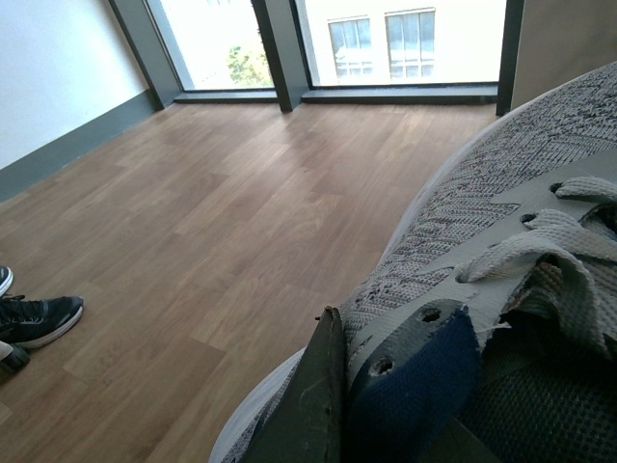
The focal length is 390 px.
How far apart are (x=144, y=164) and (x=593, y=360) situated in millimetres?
1762

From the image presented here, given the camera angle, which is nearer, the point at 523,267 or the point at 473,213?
the point at 523,267

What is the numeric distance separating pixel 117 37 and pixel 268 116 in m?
0.786

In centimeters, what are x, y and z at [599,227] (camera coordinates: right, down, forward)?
(7.1, -0.2, 9.3)

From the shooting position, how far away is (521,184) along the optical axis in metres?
0.118

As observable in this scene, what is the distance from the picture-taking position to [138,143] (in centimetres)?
185.7

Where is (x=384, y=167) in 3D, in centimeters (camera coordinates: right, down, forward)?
(22.4, -20.0, 113.1)

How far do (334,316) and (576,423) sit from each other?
58mm

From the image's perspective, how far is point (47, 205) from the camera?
1.551 meters

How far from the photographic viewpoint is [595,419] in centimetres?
8.3

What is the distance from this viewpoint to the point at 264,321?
2.578ft

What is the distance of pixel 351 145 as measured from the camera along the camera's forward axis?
1.293 meters

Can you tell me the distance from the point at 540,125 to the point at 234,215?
3.408 feet

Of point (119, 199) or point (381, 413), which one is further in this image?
point (119, 199)

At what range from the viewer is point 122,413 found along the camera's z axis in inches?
28.04

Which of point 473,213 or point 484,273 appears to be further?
point 473,213

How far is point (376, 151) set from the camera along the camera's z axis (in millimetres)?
1215

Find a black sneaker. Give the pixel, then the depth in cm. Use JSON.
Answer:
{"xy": [43, 318], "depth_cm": 98.5}
